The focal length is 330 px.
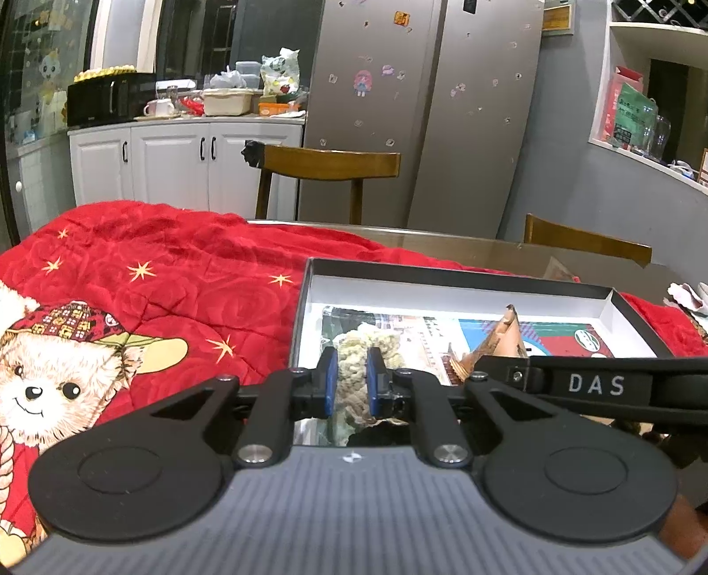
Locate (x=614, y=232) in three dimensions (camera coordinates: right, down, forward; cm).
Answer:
(90.1, -16.0, 88.0)

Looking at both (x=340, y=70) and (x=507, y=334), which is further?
(x=340, y=70)

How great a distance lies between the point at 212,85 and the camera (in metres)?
1.349

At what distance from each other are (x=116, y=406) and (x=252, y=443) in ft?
0.501

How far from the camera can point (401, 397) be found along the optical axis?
0.096 metres

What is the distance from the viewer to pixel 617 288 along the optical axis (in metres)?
0.416

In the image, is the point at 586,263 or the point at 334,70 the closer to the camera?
the point at 586,263

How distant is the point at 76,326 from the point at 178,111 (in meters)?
1.695

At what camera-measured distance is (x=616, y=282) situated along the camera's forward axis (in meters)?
0.435

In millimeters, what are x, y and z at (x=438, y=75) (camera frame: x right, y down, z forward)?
(323, -782, 1078)

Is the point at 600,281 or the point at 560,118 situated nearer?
the point at 600,281

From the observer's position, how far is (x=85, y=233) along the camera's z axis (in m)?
0.297

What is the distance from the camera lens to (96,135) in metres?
1.238

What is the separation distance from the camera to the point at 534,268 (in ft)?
1.386

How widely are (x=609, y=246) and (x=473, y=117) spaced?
784 mm

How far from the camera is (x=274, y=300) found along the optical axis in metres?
0.256

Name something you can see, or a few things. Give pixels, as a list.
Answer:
- toy cauliflower (354, 354)

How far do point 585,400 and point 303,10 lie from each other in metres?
2.152
